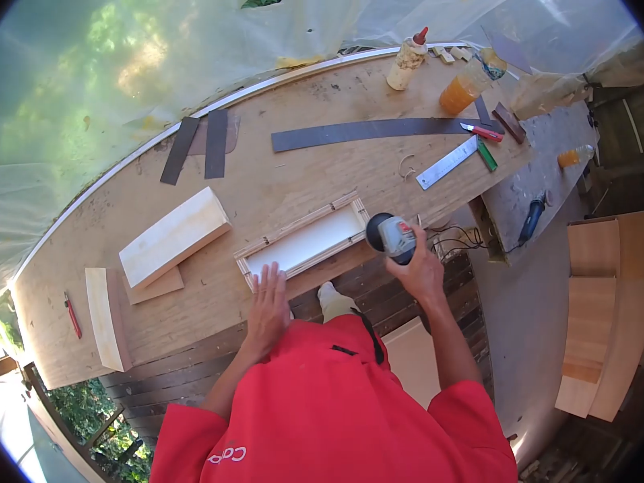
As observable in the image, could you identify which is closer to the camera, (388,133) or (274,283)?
(274,283)

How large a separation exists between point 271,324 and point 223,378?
0.14 meters

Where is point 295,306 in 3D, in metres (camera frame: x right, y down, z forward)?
(-0.143, 0.360, 1.335)

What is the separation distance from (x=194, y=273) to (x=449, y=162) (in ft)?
2.40

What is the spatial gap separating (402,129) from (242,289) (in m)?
0.58

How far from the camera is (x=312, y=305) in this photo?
130.2cm

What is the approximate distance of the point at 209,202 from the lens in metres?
0.49

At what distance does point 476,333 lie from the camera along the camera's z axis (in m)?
1.50

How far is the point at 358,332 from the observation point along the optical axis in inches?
21.13

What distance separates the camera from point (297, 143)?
1.886 feet

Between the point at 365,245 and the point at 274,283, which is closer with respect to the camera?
the point at 274,283

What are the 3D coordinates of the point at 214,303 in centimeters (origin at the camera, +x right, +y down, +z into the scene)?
(-25.5, 14.9, 54.0)

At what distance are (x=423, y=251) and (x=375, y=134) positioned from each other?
0.35 meters

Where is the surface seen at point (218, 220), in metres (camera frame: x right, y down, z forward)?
(-0.219, -0.044, 0.491)

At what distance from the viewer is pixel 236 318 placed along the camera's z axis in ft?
1.78

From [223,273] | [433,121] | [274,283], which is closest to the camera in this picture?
[274,283]

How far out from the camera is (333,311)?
2.851 ft

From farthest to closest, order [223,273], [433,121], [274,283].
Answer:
[433,121]
[223,273]
[274,283]

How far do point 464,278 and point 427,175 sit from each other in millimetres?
1201

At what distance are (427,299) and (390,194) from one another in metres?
0.29

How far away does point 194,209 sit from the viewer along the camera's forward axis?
1.601 ft

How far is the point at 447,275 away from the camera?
1.46 metres
